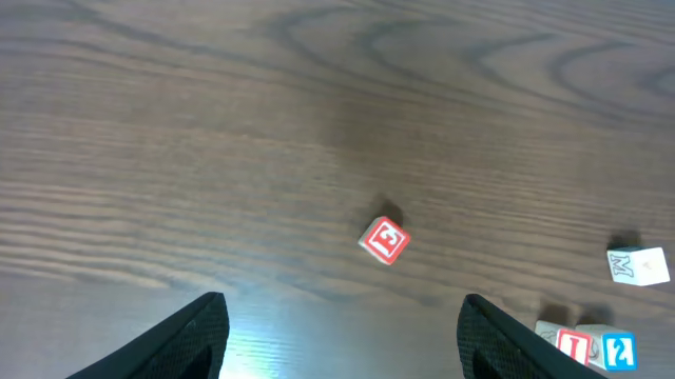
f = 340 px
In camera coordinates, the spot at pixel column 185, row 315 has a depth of 7.7 cm.
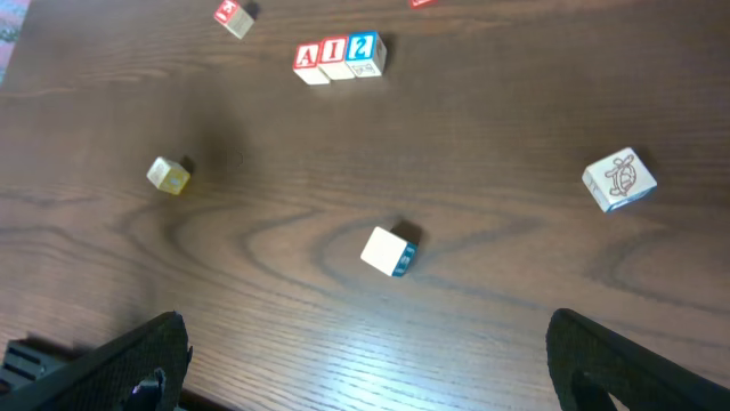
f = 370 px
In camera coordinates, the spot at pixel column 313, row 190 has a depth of 37.4 cm.
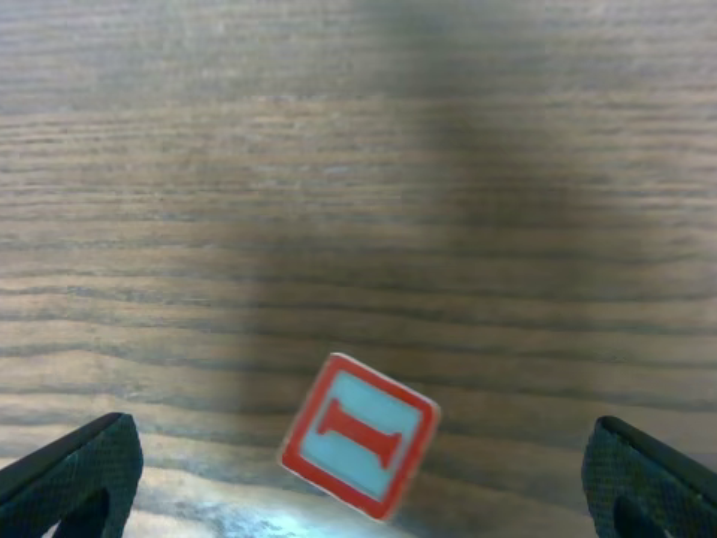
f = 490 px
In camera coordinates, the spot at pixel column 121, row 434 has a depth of 9.3 cm.
